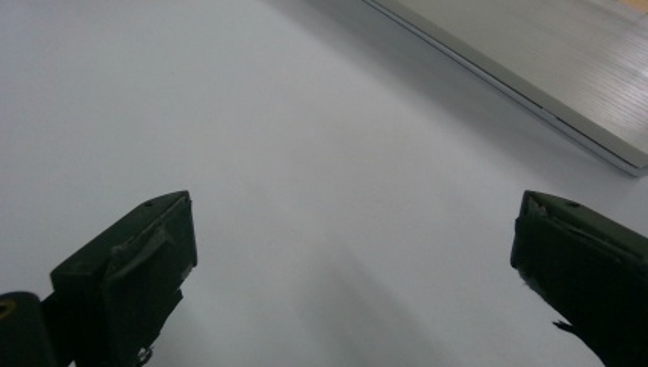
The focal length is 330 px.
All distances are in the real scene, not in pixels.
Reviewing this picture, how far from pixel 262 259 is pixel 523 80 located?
19.3 cm

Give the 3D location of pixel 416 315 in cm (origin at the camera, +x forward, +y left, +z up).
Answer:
(14.3, -4.0, -5.7)

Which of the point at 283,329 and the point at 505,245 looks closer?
the point at 283,329

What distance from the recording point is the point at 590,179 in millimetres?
188

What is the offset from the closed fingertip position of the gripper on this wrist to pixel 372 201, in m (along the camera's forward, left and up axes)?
(0.060, -0.016, -0.003)

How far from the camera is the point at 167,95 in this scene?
202 millimetres

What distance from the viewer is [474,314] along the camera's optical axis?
145mm

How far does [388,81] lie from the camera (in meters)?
0.22

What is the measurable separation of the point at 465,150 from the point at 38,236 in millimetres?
222

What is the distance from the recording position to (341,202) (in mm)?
171

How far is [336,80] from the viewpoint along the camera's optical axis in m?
0.22

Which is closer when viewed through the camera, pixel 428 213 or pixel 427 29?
pixel 428 213

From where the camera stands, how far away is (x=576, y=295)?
2.80 inches

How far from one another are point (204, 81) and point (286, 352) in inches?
6.52

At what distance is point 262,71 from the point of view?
220 mm

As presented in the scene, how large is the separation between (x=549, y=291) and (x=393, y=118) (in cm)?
14.3

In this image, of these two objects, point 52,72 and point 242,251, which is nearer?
point 242,251

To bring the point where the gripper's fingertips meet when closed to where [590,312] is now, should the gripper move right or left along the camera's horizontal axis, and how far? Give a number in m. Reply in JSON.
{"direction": "right", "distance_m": 0.047}

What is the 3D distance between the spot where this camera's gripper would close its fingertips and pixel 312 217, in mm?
56

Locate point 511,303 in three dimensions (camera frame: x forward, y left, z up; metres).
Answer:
(0.148, -0.084, -0.054)

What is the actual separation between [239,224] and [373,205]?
68mm

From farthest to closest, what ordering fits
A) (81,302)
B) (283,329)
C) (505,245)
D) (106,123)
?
(106,123)
(505,245)
(283,329)
(81,302)

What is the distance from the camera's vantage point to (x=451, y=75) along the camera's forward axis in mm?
230

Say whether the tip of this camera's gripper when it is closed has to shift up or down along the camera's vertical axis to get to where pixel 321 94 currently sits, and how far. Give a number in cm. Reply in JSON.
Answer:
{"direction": "up", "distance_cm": 6.3}

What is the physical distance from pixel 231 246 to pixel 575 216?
13.0 cm

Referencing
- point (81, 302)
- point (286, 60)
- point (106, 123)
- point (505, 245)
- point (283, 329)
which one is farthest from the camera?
point (286, 60)

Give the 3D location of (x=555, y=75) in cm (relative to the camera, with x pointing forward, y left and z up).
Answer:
(21.4, -15.0, 7.0)
